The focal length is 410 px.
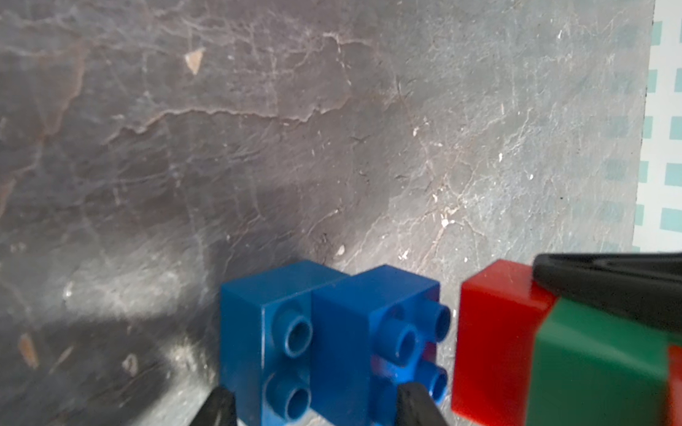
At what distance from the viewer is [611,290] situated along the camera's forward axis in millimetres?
101

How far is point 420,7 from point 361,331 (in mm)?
121

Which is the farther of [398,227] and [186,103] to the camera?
[398,227]

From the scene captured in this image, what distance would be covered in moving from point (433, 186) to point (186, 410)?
126 millimetres

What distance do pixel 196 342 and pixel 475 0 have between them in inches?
7.11

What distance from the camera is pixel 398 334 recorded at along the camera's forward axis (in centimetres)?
9.8

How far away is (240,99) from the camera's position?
0.105 metres

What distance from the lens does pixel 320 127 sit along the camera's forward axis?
0.127 meters

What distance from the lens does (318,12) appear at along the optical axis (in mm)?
120

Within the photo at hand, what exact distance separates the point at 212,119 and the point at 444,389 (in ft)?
0.301

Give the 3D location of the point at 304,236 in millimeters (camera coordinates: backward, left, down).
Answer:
(-129, 12, 6)

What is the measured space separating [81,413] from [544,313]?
0.103 meters

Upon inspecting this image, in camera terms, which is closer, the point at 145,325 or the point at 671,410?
the point at 671,410

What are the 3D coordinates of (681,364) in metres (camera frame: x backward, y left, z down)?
(-0.084, -0.063, 0.026)

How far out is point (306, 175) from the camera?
126mm

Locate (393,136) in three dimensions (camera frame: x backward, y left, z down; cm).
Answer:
(-15.7, -1.9, -2.8)

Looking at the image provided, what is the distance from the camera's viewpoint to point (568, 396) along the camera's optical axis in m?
0.084

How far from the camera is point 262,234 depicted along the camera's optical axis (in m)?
0.117

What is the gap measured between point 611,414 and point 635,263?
0.048 metres

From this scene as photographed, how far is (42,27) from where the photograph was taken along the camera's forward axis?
0.070 metres

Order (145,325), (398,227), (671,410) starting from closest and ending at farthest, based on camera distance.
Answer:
(671,410) < (145,325) < (398,227)

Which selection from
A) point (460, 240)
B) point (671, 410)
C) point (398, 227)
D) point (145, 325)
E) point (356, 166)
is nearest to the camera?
point (671, 410)
